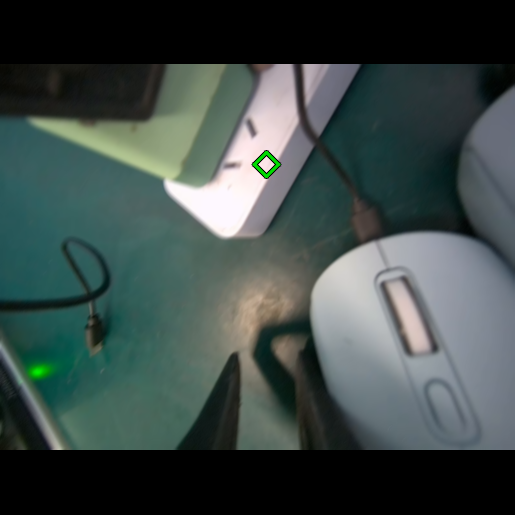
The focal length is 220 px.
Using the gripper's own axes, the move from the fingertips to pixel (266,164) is 0 inches to the right, 3 inches up and 1 inch forward.
